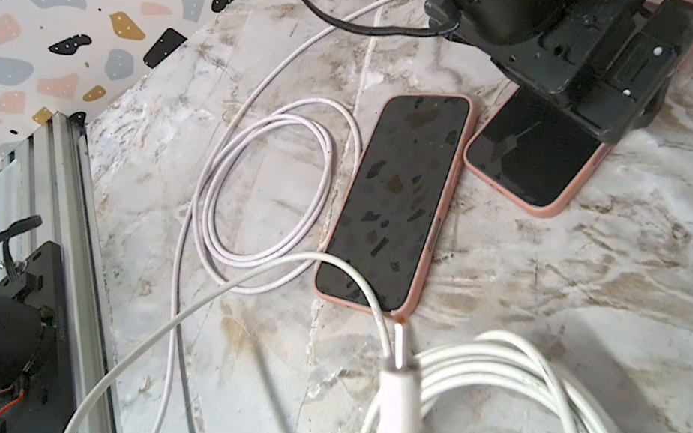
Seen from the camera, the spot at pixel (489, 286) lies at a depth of 28 cm.
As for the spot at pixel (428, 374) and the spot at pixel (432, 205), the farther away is the spot at pixel (432, 205).
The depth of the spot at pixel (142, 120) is 55 cm.
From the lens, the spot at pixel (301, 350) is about 32 cm away.
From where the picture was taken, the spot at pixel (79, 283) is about 47 cm away.
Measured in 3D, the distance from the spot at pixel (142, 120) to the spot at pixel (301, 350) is 34 cm.
